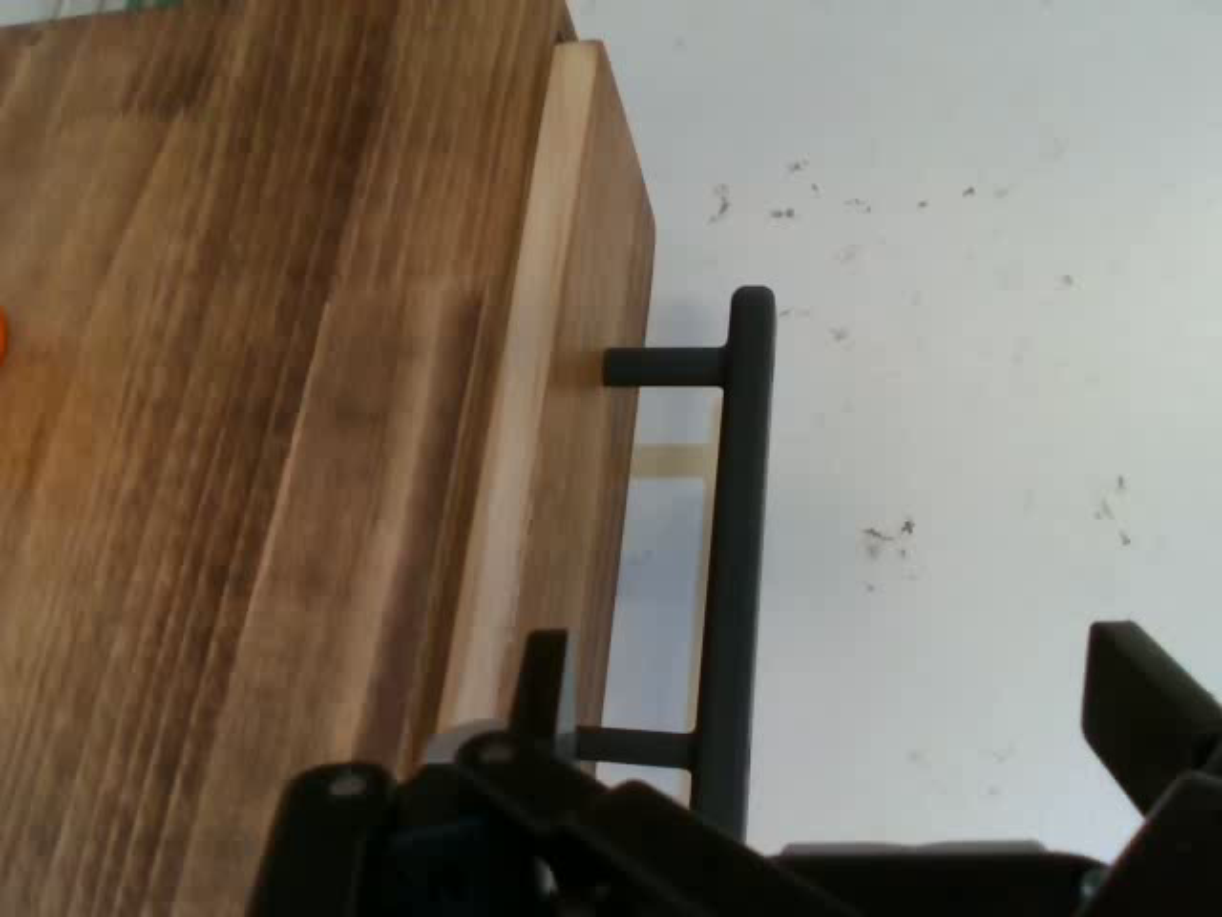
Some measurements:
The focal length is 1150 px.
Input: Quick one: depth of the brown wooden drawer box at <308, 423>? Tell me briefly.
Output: Roughly 31.4 centimeters.
